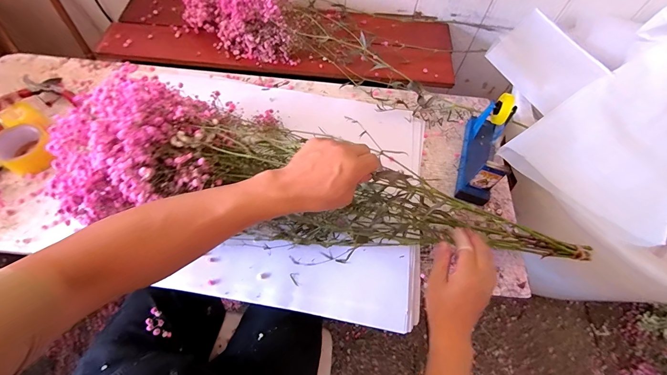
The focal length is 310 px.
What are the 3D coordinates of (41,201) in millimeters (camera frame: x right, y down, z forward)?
(-552, 27, 591)

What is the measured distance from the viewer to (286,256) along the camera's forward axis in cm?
54.7

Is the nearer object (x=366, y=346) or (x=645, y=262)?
(x=645, y=262)

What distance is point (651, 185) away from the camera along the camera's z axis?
566mm

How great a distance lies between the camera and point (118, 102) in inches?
18.67

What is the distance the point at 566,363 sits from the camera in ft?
3.565

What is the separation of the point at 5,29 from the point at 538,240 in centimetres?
169.7

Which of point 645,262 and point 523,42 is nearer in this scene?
point 645,262

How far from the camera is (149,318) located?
22.42 inches

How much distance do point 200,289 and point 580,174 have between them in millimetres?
738

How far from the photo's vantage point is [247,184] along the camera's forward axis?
1.184 ft

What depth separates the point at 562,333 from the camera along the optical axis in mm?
1135

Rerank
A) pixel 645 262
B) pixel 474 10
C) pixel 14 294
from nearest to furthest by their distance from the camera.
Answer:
pixel 14 294
pixel 645 262
pixel 474 10

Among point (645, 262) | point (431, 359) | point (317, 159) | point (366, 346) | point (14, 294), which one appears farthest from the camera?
point (366, 346)

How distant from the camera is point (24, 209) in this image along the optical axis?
58.4cm

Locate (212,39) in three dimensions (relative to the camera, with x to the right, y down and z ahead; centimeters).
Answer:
(-31.4, -38.5, 81.2)

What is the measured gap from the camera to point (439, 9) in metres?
0.898

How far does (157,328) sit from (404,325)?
1.458ft

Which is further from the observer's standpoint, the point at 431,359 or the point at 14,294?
the point at 431,359

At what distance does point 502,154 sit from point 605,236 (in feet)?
0.774

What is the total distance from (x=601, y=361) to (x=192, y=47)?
1662 millimetres

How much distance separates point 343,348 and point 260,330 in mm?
550

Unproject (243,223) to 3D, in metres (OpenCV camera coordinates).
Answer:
(-0.101, 0.040, 0.351)
